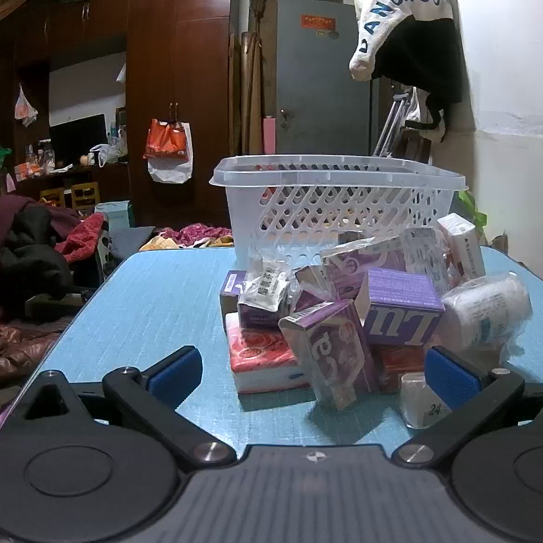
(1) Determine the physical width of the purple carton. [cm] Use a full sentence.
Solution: Side to side, the width of the purple carton is about 4.7 cm.
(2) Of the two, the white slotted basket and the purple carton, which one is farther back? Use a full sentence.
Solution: In this photo, of the white slotted basket and the purple carton, the more distant one is the white slotted basket.
